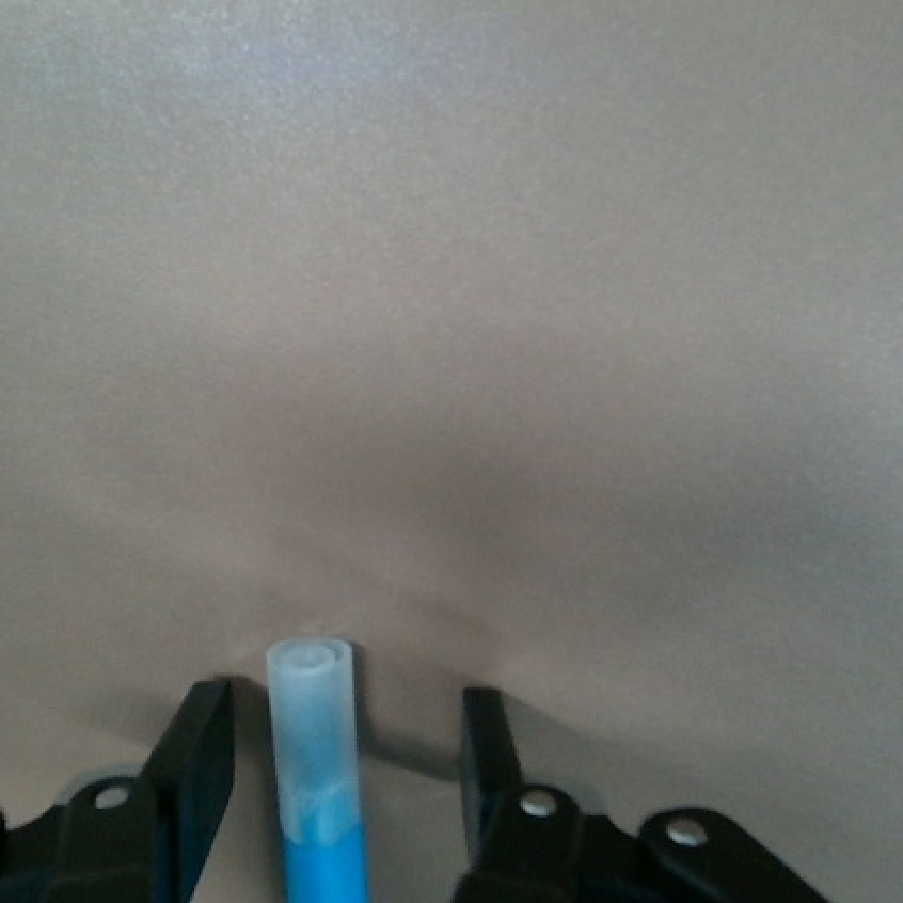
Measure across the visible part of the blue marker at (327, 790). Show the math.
Physical size ~ 1.5 cm
Edge pixels: (279, 793), (360, 788)
Size in pixels = sqrt((360 - 279)**2 + (793 - 788)**2) = 81 px
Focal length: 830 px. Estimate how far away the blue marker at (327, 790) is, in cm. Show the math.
Distance from the camera = focal length * physical size / size in pixels = 830 * 1.5 / 81 = 15.4 cm
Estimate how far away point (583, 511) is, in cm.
14.5
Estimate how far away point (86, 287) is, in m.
0.14
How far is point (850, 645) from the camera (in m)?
0.14
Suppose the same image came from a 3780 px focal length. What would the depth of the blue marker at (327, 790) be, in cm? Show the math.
Distance from the camera = focal length * physical size / size in pixels = 3780 * 1.5 / 81 = 70.0 cm
